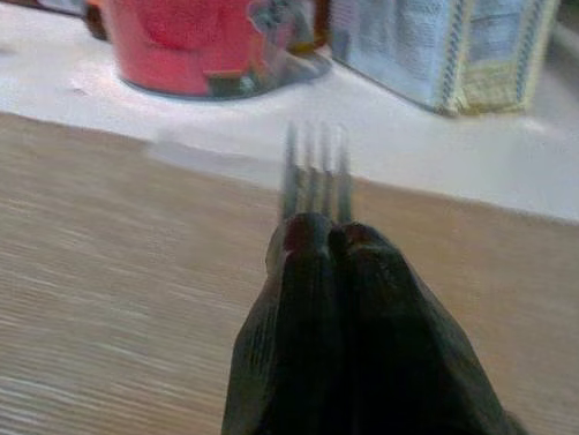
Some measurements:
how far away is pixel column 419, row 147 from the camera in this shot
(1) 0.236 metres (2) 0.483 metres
1

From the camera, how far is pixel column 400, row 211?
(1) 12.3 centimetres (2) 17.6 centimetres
2

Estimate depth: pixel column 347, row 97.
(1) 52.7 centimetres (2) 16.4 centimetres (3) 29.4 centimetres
3

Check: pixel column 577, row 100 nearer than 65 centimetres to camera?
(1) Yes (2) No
1

